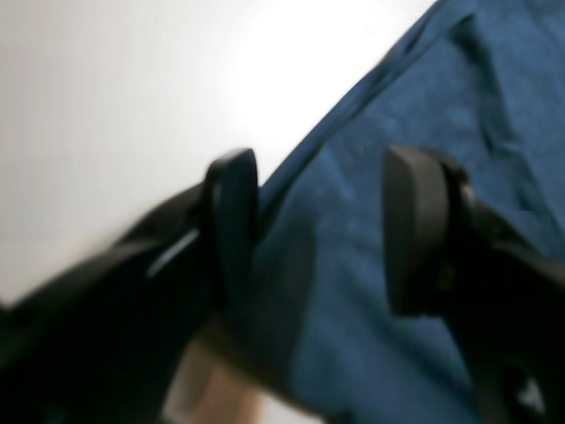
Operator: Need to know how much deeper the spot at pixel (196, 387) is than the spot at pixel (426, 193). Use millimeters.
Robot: 57
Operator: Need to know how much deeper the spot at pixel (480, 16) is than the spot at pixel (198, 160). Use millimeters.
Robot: 49
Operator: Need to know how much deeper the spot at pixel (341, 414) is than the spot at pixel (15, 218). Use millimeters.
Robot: 24
